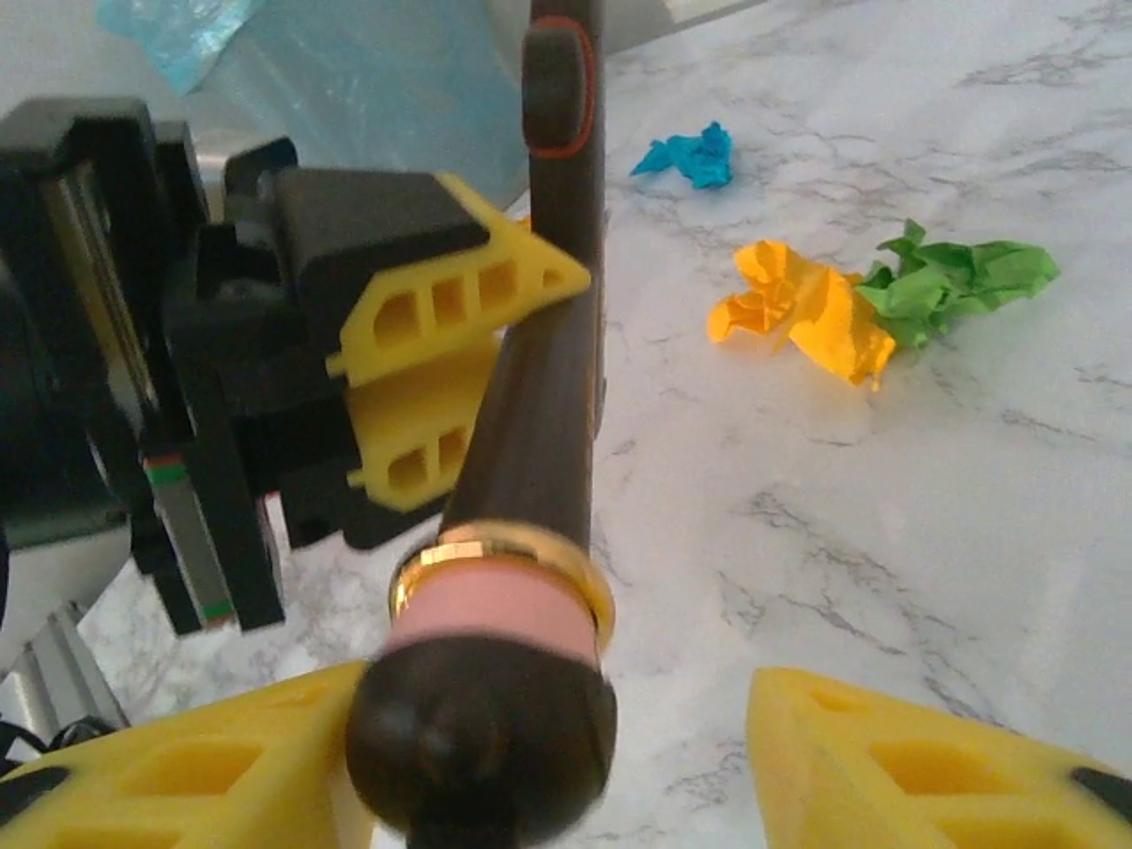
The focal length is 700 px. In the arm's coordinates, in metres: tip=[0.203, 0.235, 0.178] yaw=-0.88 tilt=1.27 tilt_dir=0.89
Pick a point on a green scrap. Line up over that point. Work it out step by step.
Green scrap: at (941, 282)
Spot straight below the gripper: (570, 699)
Error right in the picture ≈ 0.089 m
Error up in the picture ≈ 0.186 m
Picture right, in the arm's axes = (cos(yaw), sin(yaw)) = (cos(-0.88), sin(-0.88)) = (0.637, -0.771)
Picture up, in the arm's axes = (-sin(yaw), cos(yaw)) = (0.771, 0.637)
Move = error right · picture right + error up · picture up = 0.089 · (0.637, -0.771) + 0.186 · (0.771, 0.637) = (0.200, 0.050) m
Goal = tip + move = (0.203, 0.235) + (0.200, 0.050) = (0.403, 0.285) m
Distance to move = √(0.200² + 0.050²) = 0.206 m
Already lined up (within 0.02 m)? 0.206 ≥ 0.02, so no
